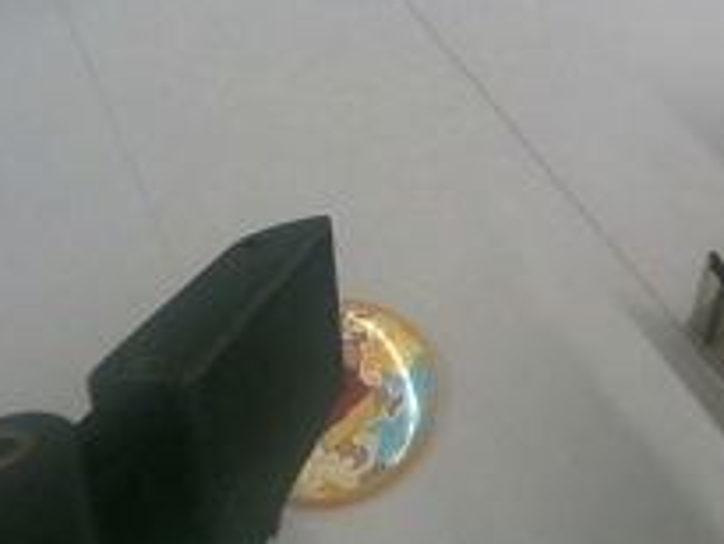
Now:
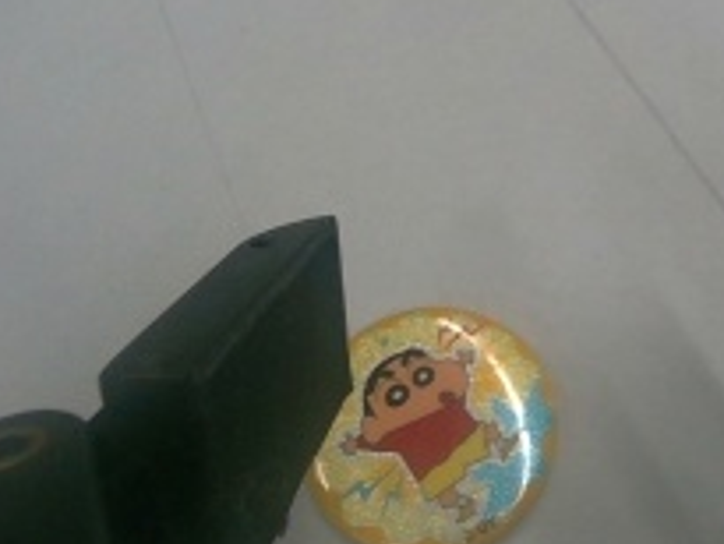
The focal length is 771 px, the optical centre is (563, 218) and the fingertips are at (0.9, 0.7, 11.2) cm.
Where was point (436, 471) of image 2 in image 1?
[334, 428]
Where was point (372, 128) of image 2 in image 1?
[279, 166]
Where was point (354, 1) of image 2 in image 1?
[263, 63]
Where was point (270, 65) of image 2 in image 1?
[190, 120]
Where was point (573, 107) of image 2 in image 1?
[452, 136]
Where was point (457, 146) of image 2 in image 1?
[352, 174]
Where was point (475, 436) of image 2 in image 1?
[367, 398]
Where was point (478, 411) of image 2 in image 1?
[370, 378]
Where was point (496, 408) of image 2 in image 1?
[385, 375]
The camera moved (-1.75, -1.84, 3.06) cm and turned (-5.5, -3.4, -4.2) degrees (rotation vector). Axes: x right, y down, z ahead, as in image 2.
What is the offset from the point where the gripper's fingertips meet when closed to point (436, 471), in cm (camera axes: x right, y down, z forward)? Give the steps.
Match in image 1: (334, 428)
Lens distortion: small
Corrected for the turn = (334, 428) rotated by (5.5, 3.4, 4.2) degrees = (375, 333)
Parallax in y = 333 - 471 = -138 px
Pixels from centre = 333 - 218 = 115 px
Depth = (focal length × move down - pixels from centre × move ahead) / parallax = (771 × (-1.84) - 115 × 3.06) / (-138) = (-1418.64 - 351.9) / (-138) = -1770.54 / (-138) = 12.8 cm
Right of the camera = (x - centre x) × depth / focal length = (436 - 563) × 12.8 / 771 = -2.1 cm
Down from the camera = (y - centre y) × depth / focal length = (471 - 218) × 12.8 / 771 = 4.2 cm
Offset = (right, down, depth) - fingertips = (-2.1, 4.2, 12.8) - (0.9, 0.7, 11.2) = (-3.0, 3.5, 1.6) cm
Would the fingertips close on that exact spot? no
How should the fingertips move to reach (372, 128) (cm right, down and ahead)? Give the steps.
Match in image 1: (279, 166)
Lens distortion: small
Corrected for the turn = (279, 166) rotated by (5.5, 3.4, 4.2) degrees = (334, 74)
Parallax in y = 74 - 128 = -54 px
Pixels from centre = 74 - 218 = -144 px
Depth = (focal length × move down - pixels from centre × move ahead) / parallax = (771 × (-1.84) - (-144) × 3.06) / (-54) = (-1418.64 - (-440.64)) / (-54) = -978 / (-54) = 18.1 cm
Right of the camera = (x - centre x) × depth / focal length = (372 - 563) × 18.1 / 771 = -4.5 cm
Down from the camera = (y - centre y) × depth / focal length = (128 - 218) × 18.1 / 771 = -2.1 cm
Offset = (right, down, depth) - fingertips = (-4.5, -2.1, 18.1) - (0.9, 0.7, 11.2) = (-5.4, -2.8, 6.9) cm
Would the fingertips close on that exact spot? no
